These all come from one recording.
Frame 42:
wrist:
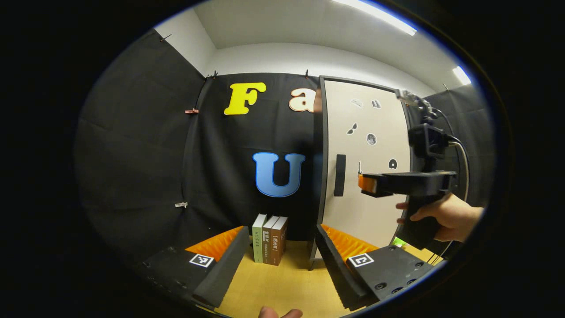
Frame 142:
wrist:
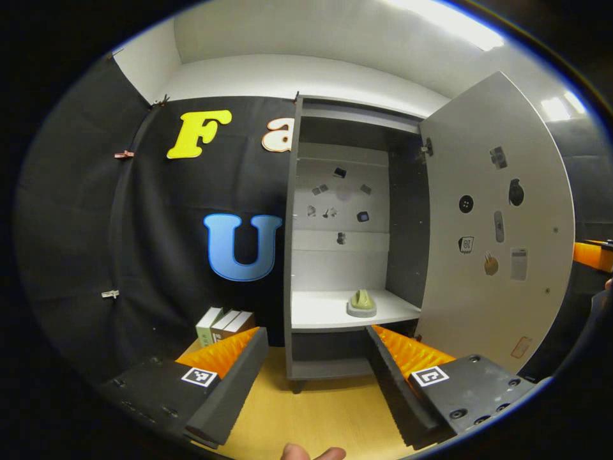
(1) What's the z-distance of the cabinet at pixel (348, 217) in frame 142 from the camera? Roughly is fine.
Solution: Estimated at 0.75 meters.
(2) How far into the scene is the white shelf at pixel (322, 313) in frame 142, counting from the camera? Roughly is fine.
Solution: Estimated at 0.50 meters.
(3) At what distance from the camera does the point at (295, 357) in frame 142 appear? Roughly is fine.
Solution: 0.50 meters.
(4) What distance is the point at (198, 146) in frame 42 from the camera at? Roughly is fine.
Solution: That's 0.82 meters.
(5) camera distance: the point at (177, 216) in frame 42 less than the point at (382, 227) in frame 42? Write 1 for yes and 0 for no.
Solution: 0
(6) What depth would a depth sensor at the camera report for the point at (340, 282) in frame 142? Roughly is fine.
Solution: It's roughly 0.74 meters from the lens.
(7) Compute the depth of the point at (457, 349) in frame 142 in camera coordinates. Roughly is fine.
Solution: It's about 0.27 meters away.
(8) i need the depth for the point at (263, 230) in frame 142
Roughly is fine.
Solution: I'd say 0.85 meters.
